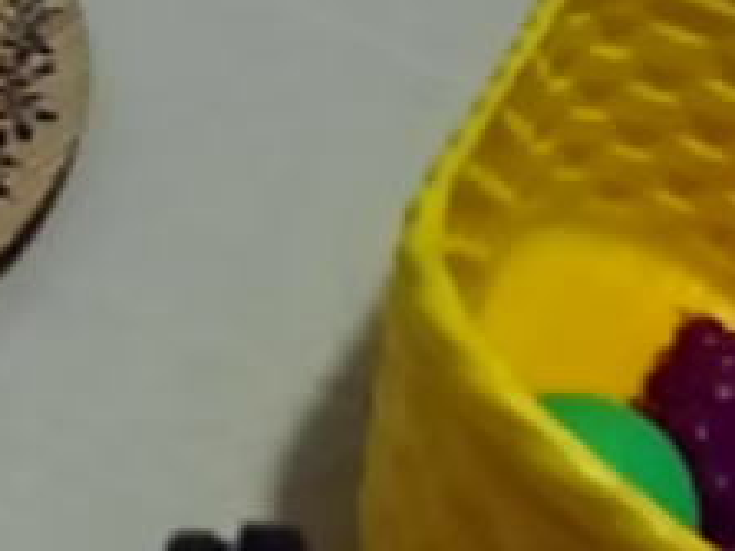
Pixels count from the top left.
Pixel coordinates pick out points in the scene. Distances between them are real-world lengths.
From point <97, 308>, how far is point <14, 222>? 0.032 metres
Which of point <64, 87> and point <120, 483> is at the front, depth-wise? Point <120, 483>
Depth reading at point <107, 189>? 0.369 metres
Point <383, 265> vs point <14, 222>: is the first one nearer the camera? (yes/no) No
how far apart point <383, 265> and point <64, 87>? 0.109 metres
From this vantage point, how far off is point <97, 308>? 0.337 metres
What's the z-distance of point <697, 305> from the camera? 0.413 metres
